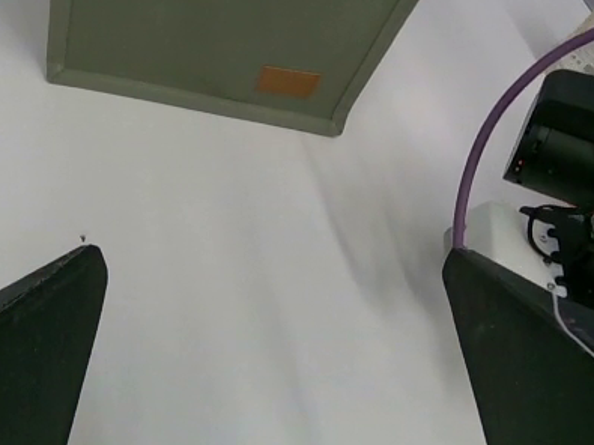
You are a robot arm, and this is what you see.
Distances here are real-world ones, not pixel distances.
the spot at (x=309, y=435)–the spot at (x=172, y=42) distance - 28.7 cm.
depth offset the spot at (x=414, y=167) relative to the spot at (x=393, y=24) - 11.0 cm.
distance from camera to the spot at (x=47, y=69) - 42.6 cm.
true distance the spot at (x=47, y=69) to the spot at (x=15, y=93) - 2.9 cm.
